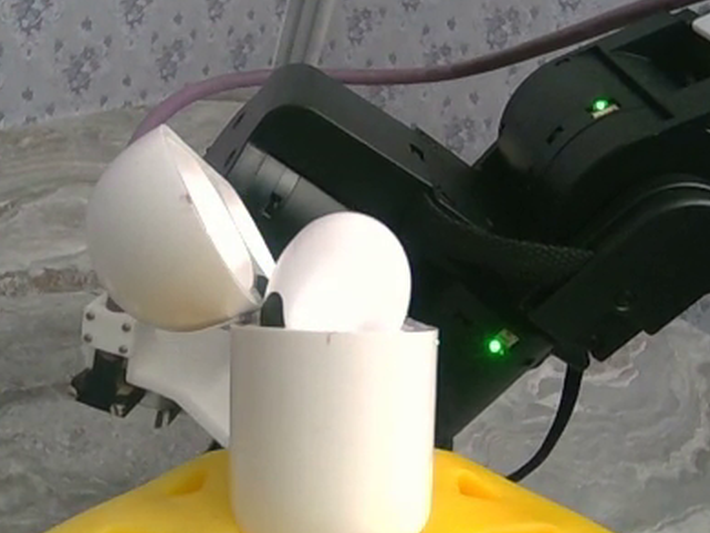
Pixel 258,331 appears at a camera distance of 3 in.
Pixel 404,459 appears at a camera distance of 3 in.
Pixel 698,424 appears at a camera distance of 22 in.
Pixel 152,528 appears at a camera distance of 3 in.
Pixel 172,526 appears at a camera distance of 3 in.
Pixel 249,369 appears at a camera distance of 3 in.
